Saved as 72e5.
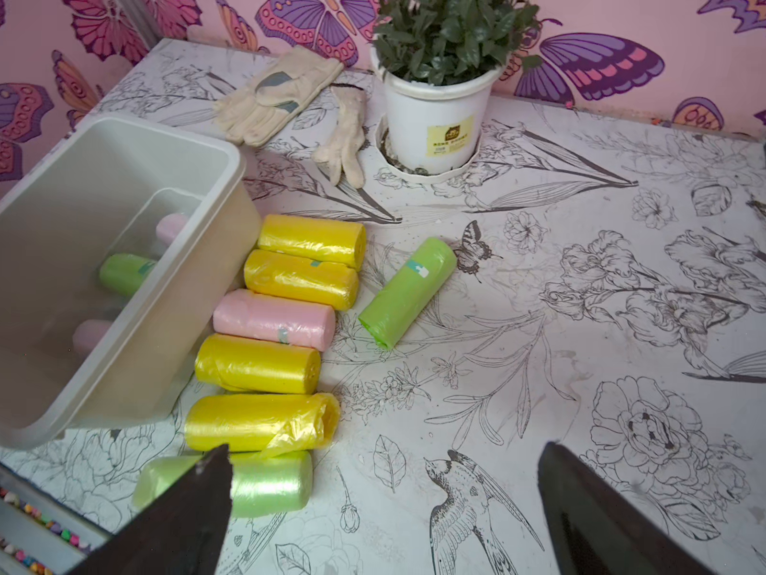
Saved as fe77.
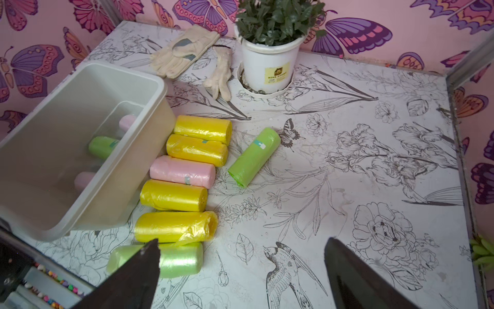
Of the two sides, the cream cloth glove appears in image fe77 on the left.
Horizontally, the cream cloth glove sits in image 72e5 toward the left.
